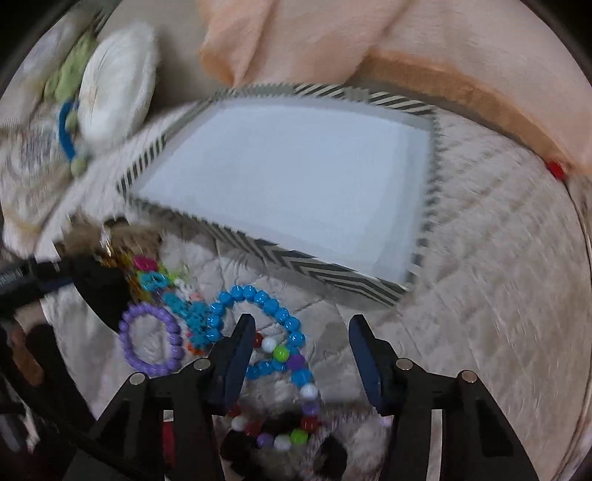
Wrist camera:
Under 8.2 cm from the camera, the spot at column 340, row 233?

no

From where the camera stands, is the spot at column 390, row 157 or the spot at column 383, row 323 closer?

the spot at column 383, row 323

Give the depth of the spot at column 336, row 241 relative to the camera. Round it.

roughly 16 cm

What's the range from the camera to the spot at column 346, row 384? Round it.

roughly 12 cm

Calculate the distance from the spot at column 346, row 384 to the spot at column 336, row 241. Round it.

roughly 10 cm

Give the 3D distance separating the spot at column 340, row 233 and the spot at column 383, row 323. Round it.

roughly 7 cm

